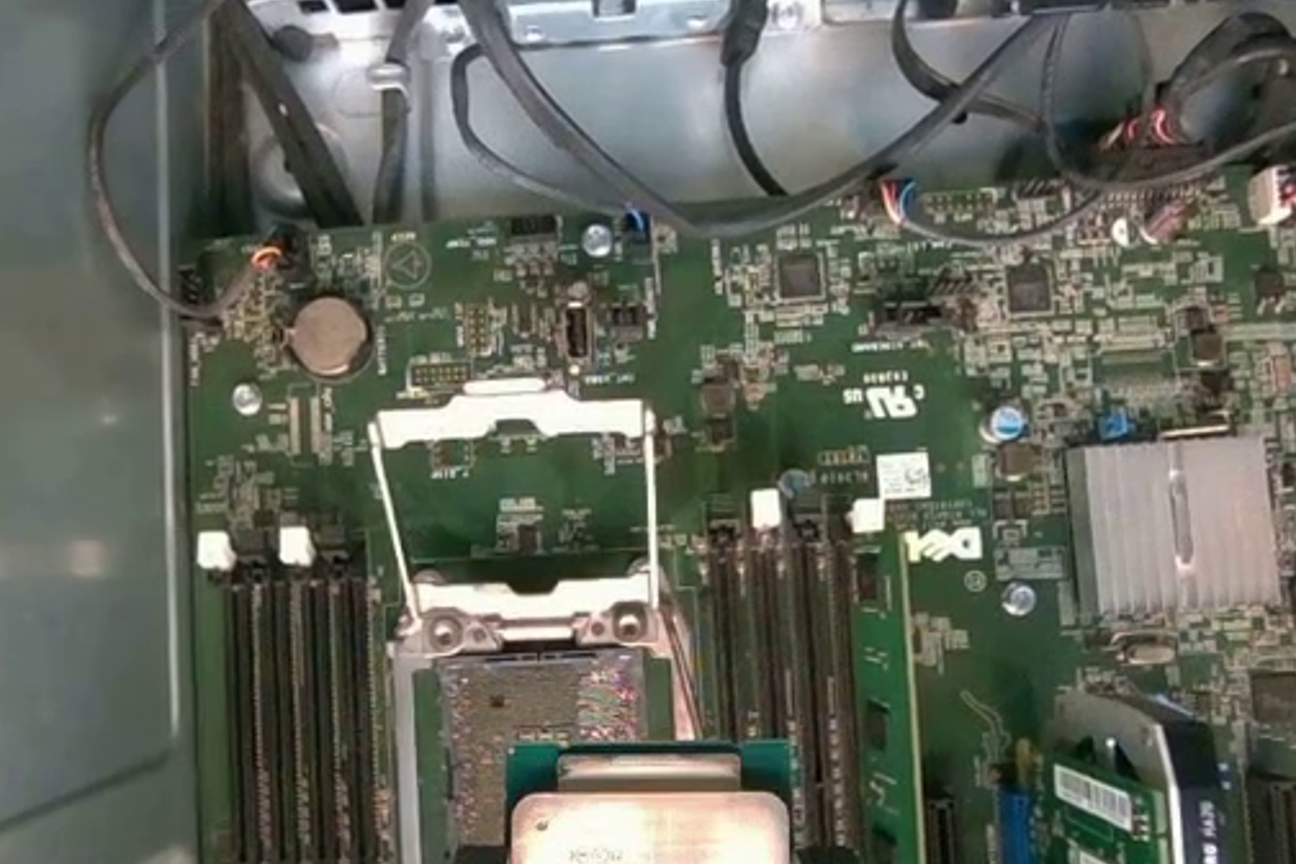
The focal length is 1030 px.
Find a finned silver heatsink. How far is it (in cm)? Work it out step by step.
Pixel: (1173, 518)
Edges: (1077, 534), (1272, 520)
Apparent span = √((1272 − 1077)² + (534 − 520)²) = 196 px
Real span ≈ 4.6 cm
Distance = focal length × real span ÷ apparent span = 1030 × 4.6 ÷ 196 = 24.2 cm
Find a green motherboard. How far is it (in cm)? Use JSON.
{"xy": [893, 420], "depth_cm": 26.0}
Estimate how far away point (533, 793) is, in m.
0.160
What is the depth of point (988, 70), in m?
0.245
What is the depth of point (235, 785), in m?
0.257
